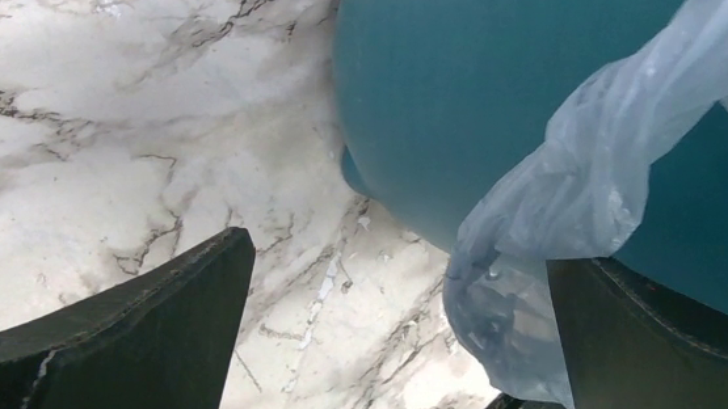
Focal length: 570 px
1. find the forward offset of the bin @ column 493, row 43 from the fingertips along the gripper's pointing direction
A) 4.8 cm
B) 7.6 cm
A) 4.8 cm
2. Determine the left-right offset of the bin @ column 493, row 43 from the fingertips.
A) right: 2.7 cm
B) left: 2.7 cm
A) right: 2.7 cm
